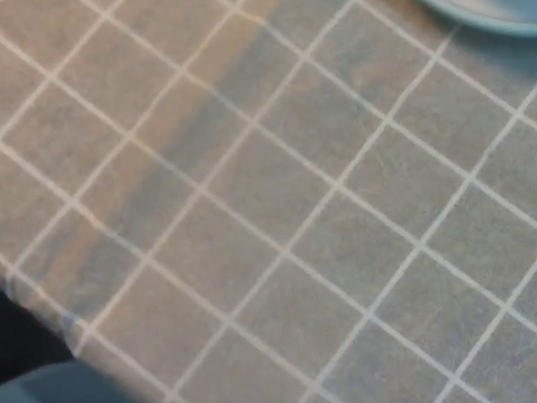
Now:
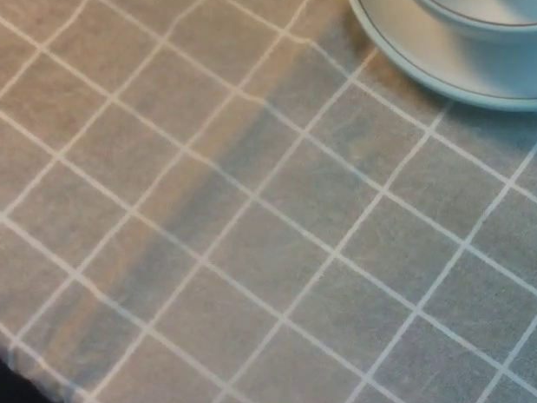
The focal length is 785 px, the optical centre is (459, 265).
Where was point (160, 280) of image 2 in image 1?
[158, 209]
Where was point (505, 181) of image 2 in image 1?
[512, 112]
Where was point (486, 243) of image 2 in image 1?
[492, 177]
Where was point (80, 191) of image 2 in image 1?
[73, 115]
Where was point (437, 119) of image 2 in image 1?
[444, 44]
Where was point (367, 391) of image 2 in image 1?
[369, 327]
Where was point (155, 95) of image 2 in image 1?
[150, 13]
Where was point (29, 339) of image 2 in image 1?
[26, 268]
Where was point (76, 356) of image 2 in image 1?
[75, 286]
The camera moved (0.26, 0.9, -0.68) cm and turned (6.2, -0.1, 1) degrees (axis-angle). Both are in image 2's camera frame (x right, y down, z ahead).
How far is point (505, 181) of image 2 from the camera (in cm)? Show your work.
Match in image 1: (512, 112)
Lens distortion: small
With the camera's turn undone = (512, 112) rotated by (-6.2, 0.1, -1) degrees = (511, 198)
Disparity in y = 198 - 181 = 17 px
Pixels from centre = 198 - 265 = -67 px
Depth = (focal length * move down - pixels from centre * move ahead) / disparity = (785 * 0.9 - (-67) * (-0.68)) / 17 = (706.5 - 45.56) / 17 = 660.94 / 17 = 38.9 cm
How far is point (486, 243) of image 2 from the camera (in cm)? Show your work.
Match in image 1: (492, 177)
Lens distortion: small
With the camera's turn undone = (492, 177) rotated by (-6.2, 0.1, -1) degrees = (492, 262)
Disparity in y = 262 - 243 = 19 px
Pixels from centre = 262 - 265 = -3 px
Depth = (focal length * move down - pixels from centre * move ahead) / disparity = (785 * 0.9 - (-3) * (-0.68)) / 19 = (706.5 - 2.04) / 19 = 704.46 / 19 = 37.1 cm
